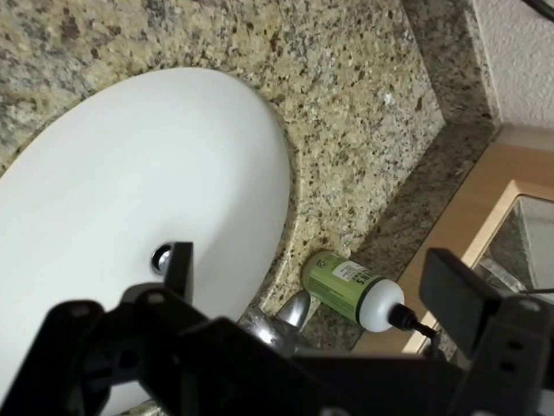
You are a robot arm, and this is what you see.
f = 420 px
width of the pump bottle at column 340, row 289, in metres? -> approximately 0.068 m
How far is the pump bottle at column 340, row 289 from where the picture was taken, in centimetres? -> approximately 54.1 cm
